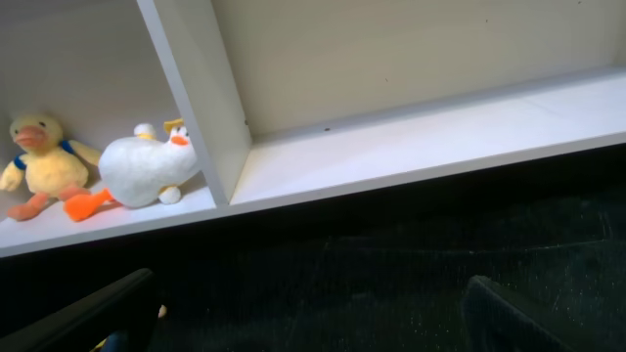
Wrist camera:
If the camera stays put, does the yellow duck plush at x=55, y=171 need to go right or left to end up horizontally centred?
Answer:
right
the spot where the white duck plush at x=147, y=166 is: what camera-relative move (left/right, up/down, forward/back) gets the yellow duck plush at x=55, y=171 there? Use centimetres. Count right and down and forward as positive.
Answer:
+15.4, -0.3, -7.1
